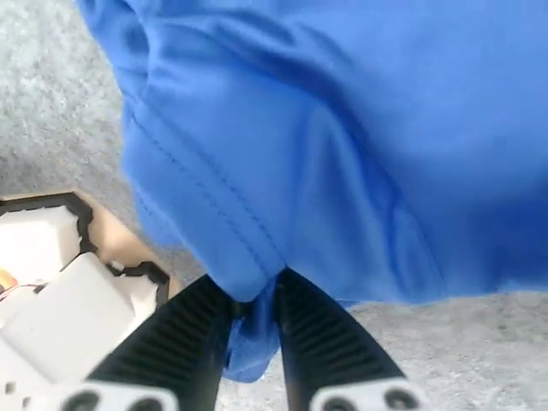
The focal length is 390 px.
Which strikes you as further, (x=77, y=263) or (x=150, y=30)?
(x=77, y=263)

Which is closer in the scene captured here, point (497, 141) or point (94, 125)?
point (497, 141)

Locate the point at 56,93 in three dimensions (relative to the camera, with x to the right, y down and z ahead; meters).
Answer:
(-0.097, -0.048, 0.166)

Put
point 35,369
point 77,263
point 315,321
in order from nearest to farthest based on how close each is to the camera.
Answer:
point 315,321, point 35,369, point 77,263

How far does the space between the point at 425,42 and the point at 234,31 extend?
2.24 inches

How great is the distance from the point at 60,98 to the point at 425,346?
199 mm

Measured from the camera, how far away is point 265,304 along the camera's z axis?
0.12 metres

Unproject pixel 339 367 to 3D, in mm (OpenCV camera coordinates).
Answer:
(13, 36, 86)

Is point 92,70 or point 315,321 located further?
point 92,70

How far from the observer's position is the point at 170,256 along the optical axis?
7.89 inches

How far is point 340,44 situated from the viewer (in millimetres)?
115

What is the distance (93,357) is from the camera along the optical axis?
176 mm

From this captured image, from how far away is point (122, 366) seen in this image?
0.08 meters

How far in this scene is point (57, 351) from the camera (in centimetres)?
16.2

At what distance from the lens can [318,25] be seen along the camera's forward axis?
0.11 metres

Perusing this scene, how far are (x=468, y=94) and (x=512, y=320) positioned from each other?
103 millimetres

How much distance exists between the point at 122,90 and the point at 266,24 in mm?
68

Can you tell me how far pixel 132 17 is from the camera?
127 mm

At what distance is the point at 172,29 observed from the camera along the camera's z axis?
0.12 m

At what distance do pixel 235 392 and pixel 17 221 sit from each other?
0.17m

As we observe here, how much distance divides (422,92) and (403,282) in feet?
0.22

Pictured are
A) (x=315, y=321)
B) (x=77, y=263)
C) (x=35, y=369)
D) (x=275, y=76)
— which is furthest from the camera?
(x=77, y=263)

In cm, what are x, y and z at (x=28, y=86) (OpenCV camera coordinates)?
(-11.1, -5.2, 16.9)
